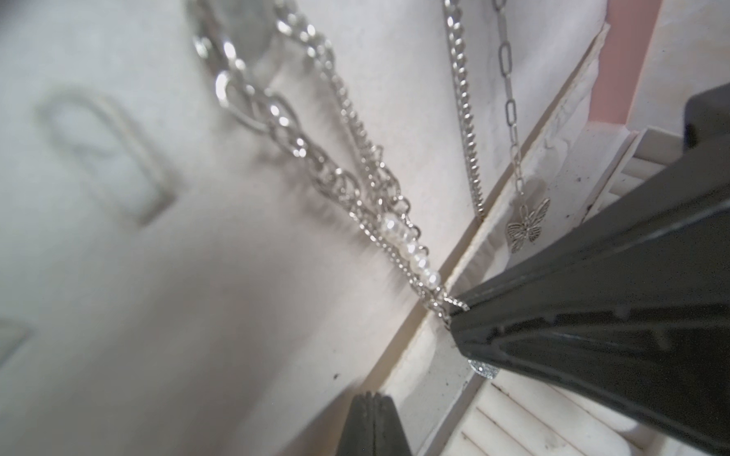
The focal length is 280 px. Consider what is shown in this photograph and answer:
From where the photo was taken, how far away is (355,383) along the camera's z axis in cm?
9.4

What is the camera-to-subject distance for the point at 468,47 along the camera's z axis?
81 millimetres

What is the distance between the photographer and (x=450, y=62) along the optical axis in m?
0.08

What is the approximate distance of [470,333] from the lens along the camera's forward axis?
90mm

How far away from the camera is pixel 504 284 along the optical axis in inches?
3.34

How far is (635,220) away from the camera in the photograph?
0.215 ft

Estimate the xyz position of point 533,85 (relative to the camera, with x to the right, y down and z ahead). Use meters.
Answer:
(0.070, -0.055, 0.118)

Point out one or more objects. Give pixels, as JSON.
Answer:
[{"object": "butterfly pendant", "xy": [525, 229]}, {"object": "curb chain", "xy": [468, 125]}, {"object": "chunky silvery jewelry chain", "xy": [285, 125]}]

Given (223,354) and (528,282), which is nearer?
(223,354)

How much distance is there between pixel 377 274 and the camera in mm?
84

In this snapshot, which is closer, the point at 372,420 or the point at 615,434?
the point at 372,420

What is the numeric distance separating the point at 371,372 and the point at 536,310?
0.06 m

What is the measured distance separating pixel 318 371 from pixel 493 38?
10.8 centimetres

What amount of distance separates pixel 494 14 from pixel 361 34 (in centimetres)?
5.1

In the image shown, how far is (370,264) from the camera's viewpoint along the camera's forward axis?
8.1 centimetres

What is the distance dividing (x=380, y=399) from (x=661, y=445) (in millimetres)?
125

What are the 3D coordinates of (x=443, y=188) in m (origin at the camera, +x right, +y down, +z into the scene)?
(0.027, -0.012, 0.097)

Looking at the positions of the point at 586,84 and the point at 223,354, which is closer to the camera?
the point at 223,354
